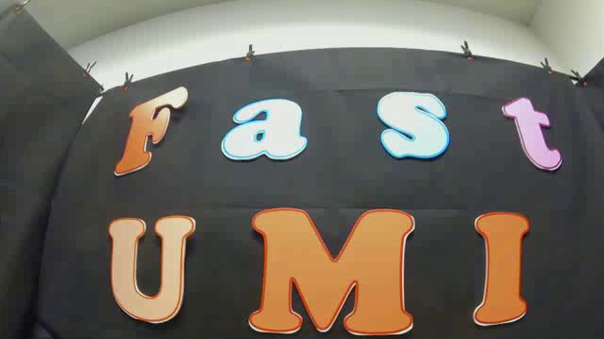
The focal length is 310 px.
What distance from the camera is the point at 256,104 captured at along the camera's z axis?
900 mm

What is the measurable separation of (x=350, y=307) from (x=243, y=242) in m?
0.310

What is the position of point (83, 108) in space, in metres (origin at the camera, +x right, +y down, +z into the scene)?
(-1.051, -0.408, 1.167)

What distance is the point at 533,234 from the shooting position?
60.7 centimetres

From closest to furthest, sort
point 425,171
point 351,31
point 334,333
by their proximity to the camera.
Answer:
point 334,333
point 425,171
point 351,31

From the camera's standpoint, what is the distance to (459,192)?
2.287ft

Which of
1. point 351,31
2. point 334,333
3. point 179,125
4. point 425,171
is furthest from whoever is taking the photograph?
point 351,31

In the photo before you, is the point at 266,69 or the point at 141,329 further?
the point at 266,69

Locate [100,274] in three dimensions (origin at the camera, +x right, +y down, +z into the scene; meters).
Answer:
(-0.619, 0.323, 0.714)

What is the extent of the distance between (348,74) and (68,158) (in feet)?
3.699

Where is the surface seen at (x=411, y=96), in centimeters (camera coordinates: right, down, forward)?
(32.9, -26.8, 86.3)

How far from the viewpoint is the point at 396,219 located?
0.674 meters

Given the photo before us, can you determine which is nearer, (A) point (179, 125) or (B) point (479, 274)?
(B) point (479, 274)

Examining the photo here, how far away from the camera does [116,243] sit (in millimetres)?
738

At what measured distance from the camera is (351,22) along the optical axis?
1.241m

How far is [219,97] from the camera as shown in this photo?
955 millimetres

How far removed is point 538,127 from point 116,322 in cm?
143.8

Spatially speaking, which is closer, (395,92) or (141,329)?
(141,329)

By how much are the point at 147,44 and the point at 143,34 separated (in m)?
0.130

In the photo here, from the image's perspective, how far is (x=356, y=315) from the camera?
0.586 m

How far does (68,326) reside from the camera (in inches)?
24.91

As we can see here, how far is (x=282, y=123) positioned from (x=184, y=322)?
66.9cm

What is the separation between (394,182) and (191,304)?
622 mm
